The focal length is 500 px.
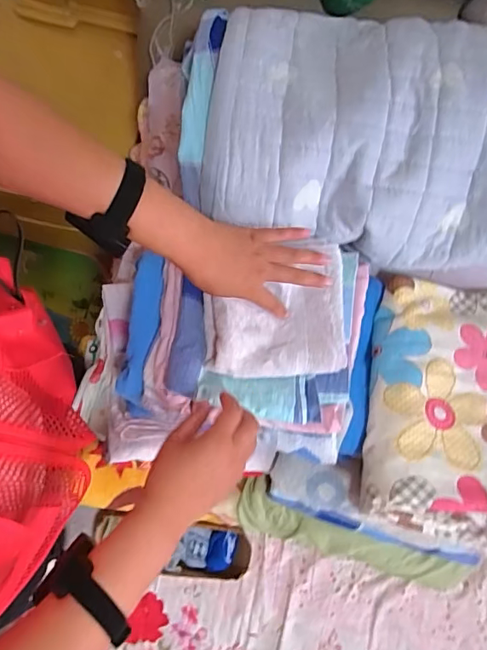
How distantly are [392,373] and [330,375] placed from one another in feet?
0.296

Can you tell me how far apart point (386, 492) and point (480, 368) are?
0.218m

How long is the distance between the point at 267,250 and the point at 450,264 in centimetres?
26.7

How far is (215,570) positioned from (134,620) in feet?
0.587

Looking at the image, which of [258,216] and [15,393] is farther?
[258,216]

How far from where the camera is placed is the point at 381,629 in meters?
0.909

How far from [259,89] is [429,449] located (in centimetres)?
48.4

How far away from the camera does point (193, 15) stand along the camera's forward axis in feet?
2.729

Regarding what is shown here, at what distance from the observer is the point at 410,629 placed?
914 millimetres

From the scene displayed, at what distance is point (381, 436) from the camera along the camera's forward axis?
0.631 meters

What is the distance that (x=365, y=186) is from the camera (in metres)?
0.627

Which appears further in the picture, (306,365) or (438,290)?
(438,290)

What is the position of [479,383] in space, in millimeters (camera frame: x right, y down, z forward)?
(305, 80, 680)

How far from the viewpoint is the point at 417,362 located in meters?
0.665

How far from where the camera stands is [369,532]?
32.16 inches

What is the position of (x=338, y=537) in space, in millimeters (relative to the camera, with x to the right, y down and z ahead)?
(155, 358, 830)

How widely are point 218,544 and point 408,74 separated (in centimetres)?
76.4

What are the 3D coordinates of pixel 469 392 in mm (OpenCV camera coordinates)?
(290, 91, 674)

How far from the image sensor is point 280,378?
613 mm

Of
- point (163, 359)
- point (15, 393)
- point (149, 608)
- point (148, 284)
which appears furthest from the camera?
point (149, 608)

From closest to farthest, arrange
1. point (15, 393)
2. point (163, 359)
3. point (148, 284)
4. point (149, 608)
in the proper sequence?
1. point (15, 393)
2. point (163, 359)
3. point (148, 284)
4. point (149, 608)

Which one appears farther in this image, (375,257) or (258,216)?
(375,257)

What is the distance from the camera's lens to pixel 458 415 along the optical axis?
65.7cm
